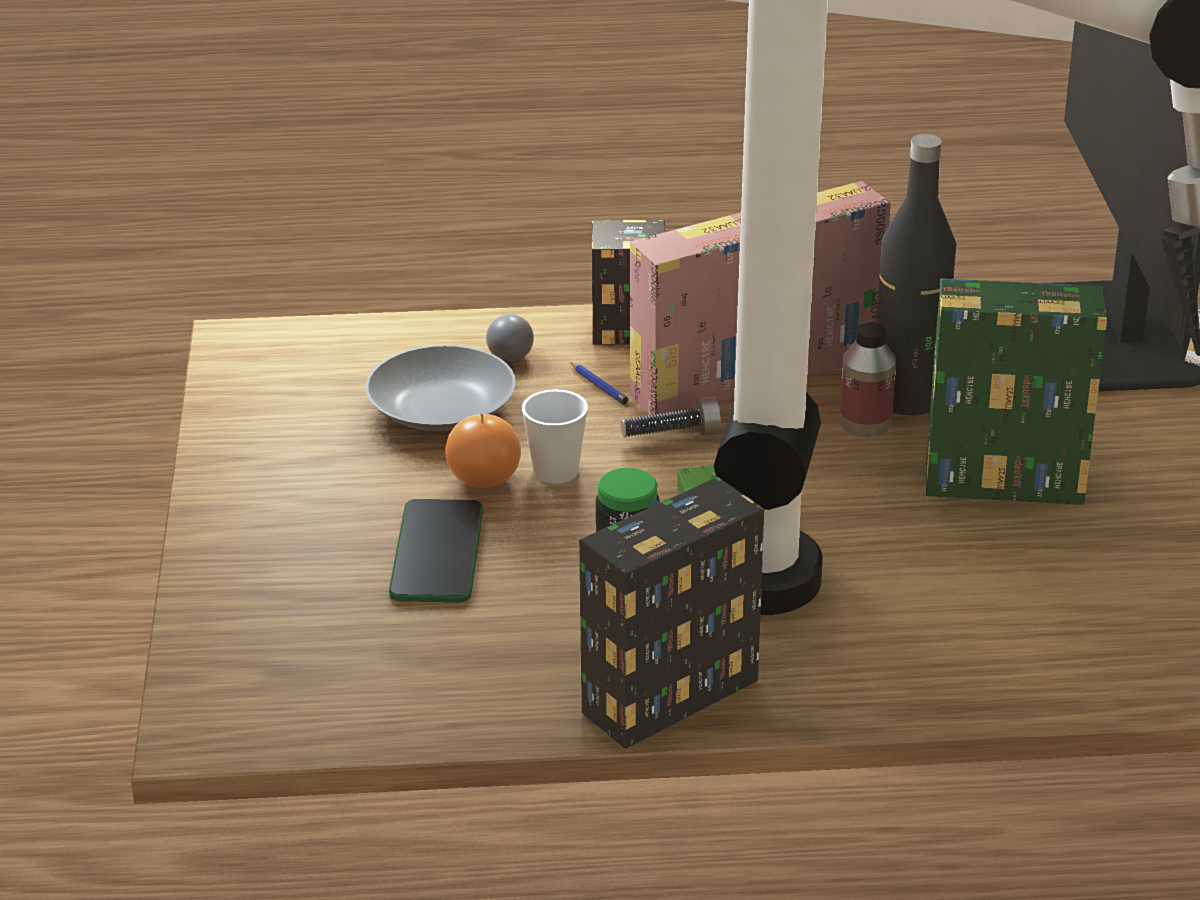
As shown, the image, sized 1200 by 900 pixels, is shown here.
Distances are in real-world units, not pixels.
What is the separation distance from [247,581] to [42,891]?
2.506 ft

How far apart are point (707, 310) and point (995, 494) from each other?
1.152 ft

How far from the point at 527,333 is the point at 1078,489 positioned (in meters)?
0.62

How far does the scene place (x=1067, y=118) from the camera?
9.382 feet

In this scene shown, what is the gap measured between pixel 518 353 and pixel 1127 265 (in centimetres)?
66.1

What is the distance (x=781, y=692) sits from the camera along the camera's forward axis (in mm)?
2233

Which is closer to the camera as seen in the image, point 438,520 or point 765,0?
point 765,0

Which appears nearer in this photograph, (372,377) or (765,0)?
(765,0)

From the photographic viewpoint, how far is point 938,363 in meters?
2.40

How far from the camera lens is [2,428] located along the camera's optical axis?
12.408 ft

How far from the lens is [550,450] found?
97.75 inches

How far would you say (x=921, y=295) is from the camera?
2.53 meters

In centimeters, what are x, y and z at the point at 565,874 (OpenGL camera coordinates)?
(-4.1, -50.5, -296.2)

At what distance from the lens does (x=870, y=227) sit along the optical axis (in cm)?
261.5

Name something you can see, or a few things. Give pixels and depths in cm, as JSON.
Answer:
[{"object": "bolt", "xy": [676, 420], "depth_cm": 256.3}, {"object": "bottle", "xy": [915, 278], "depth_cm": 252.2}]

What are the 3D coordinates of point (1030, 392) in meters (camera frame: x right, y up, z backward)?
(0.417, 0.056, -2.408)

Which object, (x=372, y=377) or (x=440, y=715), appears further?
(x=372, y=377)

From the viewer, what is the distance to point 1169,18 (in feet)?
6.48
